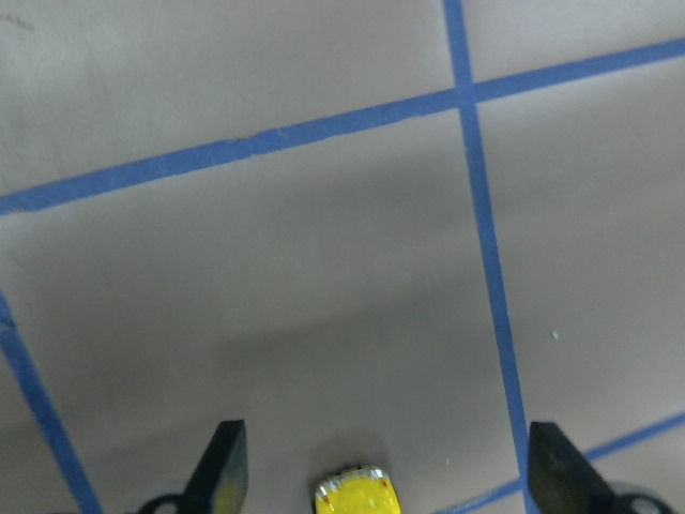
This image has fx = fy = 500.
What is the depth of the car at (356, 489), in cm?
29.5
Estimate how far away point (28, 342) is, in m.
0.228
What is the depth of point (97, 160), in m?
0.218
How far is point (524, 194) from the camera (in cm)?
26.9
